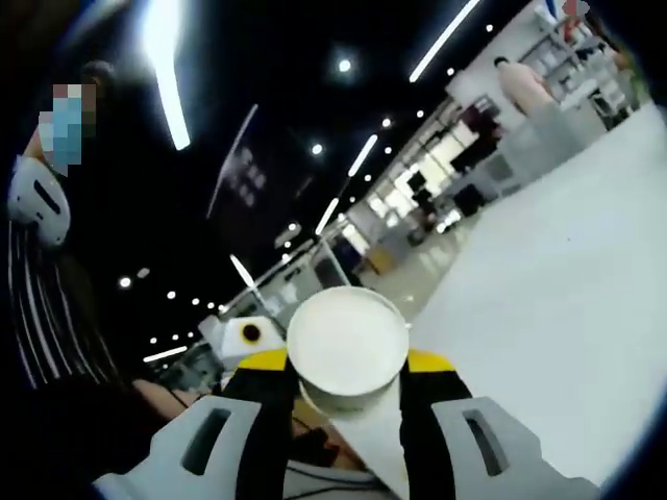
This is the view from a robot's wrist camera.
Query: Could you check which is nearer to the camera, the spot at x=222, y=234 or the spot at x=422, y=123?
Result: The spot at x=222, y=234 is closer to the camera.
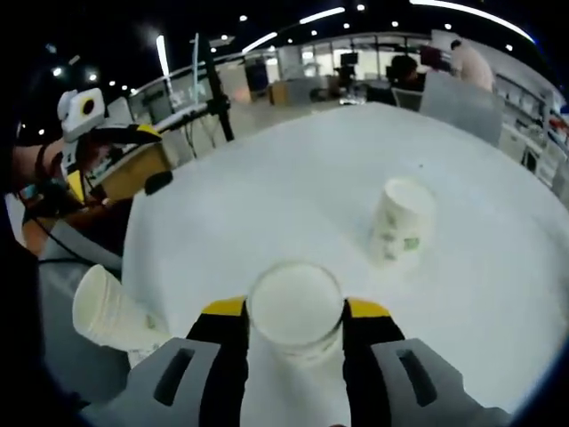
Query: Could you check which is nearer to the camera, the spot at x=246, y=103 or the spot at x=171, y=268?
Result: The spot at x=171, y=268 is closer to the camera.
